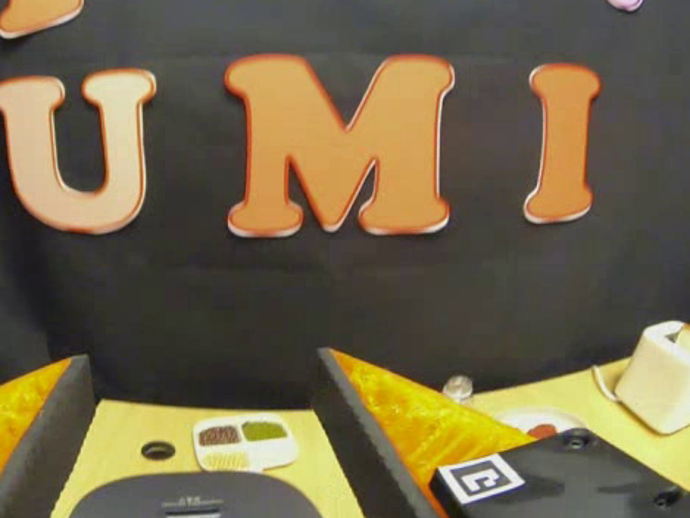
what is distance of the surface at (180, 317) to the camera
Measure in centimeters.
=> The depth is 81.2 centimeters.
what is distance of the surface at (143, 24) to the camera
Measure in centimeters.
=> The depth is 61.7 centimeters.
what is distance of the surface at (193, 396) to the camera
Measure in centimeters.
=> The depth is 88.5 centimeters.
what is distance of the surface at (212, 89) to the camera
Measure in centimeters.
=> The depth is 67.0 centimeters.
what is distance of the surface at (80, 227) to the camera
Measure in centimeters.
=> The depth is 74.2 centimeters.
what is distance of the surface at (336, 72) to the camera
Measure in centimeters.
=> The depth is 68.5 centimeters.
